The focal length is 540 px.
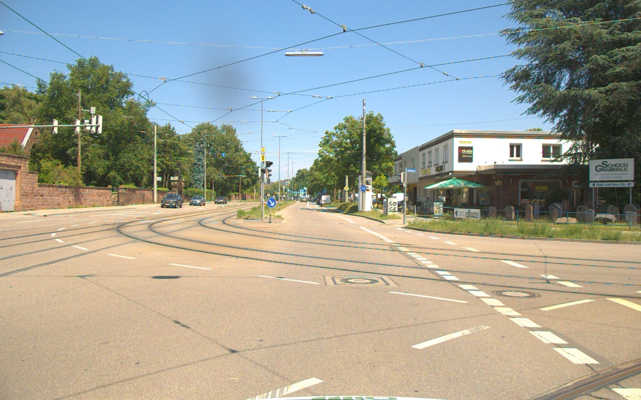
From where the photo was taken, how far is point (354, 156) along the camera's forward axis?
200 ft

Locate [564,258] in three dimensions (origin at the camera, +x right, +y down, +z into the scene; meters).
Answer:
(6.40, 1.57, 14.46)

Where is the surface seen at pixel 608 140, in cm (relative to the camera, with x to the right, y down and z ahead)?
(1765, -338, 3361)

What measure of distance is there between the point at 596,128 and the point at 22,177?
39794 mm

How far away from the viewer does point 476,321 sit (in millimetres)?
6570

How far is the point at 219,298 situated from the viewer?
24.9ft

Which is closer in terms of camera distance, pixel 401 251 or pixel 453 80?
pixel 401 251

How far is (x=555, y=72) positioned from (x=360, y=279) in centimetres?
2986

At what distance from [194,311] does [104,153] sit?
258ft

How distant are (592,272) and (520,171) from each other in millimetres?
32271

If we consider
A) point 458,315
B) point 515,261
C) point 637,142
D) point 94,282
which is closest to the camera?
point 458,315

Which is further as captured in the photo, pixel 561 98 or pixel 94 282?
pixel 561 98

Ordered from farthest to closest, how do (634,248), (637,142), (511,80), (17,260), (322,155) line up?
(322,155), (511,80), (637,142), (634,248), (17,260)

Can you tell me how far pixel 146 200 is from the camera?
236ft

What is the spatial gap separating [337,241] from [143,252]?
7.12 metres

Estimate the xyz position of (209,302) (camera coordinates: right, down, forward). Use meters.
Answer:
(-1.55, 1.34, 7.18)

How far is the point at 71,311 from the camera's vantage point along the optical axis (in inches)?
262

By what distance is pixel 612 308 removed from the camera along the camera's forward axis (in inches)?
297

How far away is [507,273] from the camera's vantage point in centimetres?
1114

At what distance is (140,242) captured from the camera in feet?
56.5

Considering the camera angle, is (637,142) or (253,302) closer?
(253,302)

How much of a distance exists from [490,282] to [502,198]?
115ft

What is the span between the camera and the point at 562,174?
36049 mm
